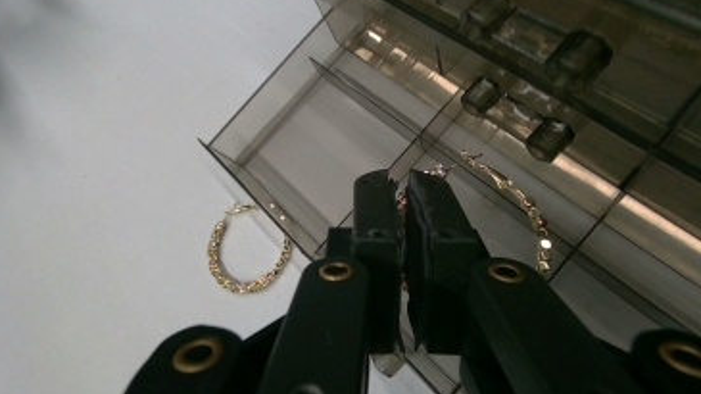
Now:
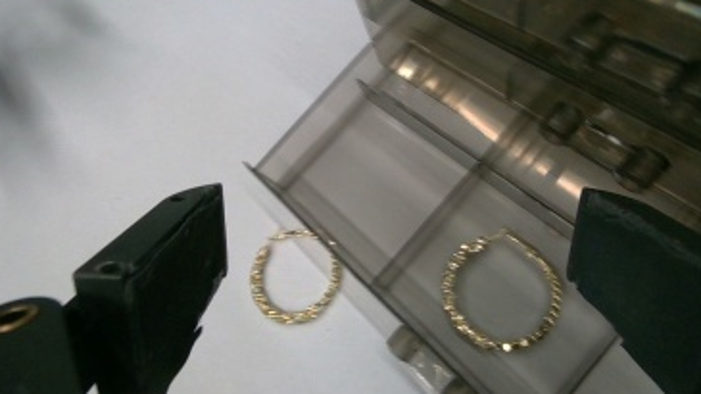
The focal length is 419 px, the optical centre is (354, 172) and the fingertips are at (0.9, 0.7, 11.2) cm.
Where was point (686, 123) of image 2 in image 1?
[584, 95]
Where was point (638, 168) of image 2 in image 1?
[545, 138]
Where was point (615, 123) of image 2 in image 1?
[533, 97]
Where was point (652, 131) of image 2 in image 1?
[559, 104]
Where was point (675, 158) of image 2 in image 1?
[579, 129]
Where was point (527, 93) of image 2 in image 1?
[461, 68]
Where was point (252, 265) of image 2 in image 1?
[210, 238]
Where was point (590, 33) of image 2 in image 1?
[488, 8]
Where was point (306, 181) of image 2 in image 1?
[262, 158]
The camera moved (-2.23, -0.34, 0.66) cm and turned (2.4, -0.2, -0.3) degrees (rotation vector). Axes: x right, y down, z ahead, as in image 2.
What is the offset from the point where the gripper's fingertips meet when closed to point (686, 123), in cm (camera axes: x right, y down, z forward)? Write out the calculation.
Match in image 1: (584, 95)
Lens distortion: small
With the camera's turn undone = (584, 95) rotated by (-2.4, 0.2, 0.3) degrees = (585, 114)
Shift in x = 585 - 686 = -101 px
Pixels from centre = 585 - 354 = 231 px
Depth = (focal length * move right - pixels from centre * move ahead) / shift = (419 * (-2.23) - 231 * 0.66) / (-101) = (-934.37 - 152.46) / (-101) = -1086.83 / (-101) = 10.8 cm
Right of the camera = (x - centre x) * depth / focal length = (686 - 354) * 10.8 / 419 = 8.6 cm
Down from the camera = (y - centre y) * depth / focal length = (123 - 172) * 10.8 / 419 = -1.3 cm
Offset = (right, down, depth) - fingertips = (8.6, -1.3, 10.8) - (0.9, 0.7, 11.2) = (7.7, -2.0, -0.4) cm
Is that point where the fingertips would close? no
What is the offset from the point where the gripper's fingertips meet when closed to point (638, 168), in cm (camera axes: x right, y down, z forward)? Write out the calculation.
Match in image 1: (545, 138)
Lens distortion: small
With the camera's turn undone = (545, 138) rotated by (-2.4, 0.2, 0.3) degrees = (546, 157)
Shift in x = 546 - 638 = -92 px
Pixels from centre = 546 - 354 = 192 px
Depth = (focal length * move right - pixels from centre * move ahead) / shift = (419 * (-2.23) - 192 * 0.66) / (-92) = (-934.37 - 126.72) / (-92) = -1061.09 / (-92) = 11.5 cm
Right of the camera = (x - centre x) * depth / focal length = (638 - 354) * 11.5 / 419 = 7.8 cm
Down from the camera = (y - centre y) * depth / focal length = (168 - 172) * 11.5 / 419 = -0.1 cm
Offset = (right, down, depth) - fingertips = (7.8, -0.1, 11.5) - (0.9, 0.7, 11.2) = (6.9, -0.8, 0.3) cm
Is that point where the fingertips would close? no
